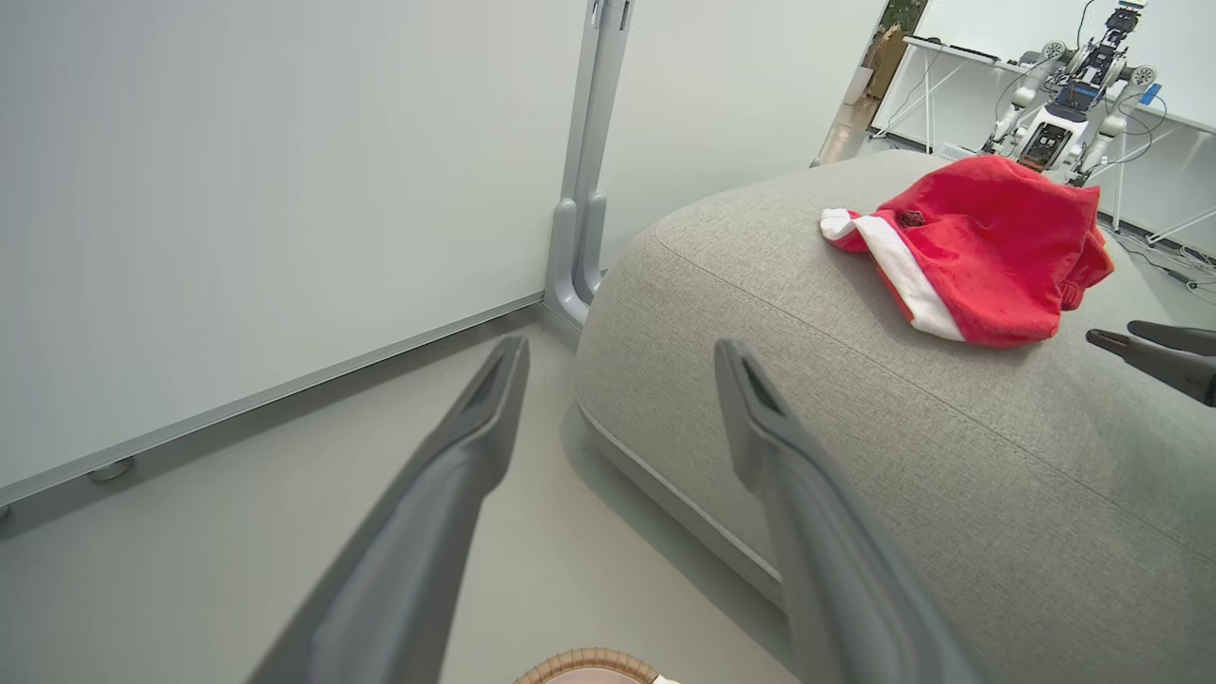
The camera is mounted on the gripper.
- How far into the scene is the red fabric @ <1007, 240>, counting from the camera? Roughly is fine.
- 34 cm.
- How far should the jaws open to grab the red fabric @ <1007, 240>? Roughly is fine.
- 12 cm.
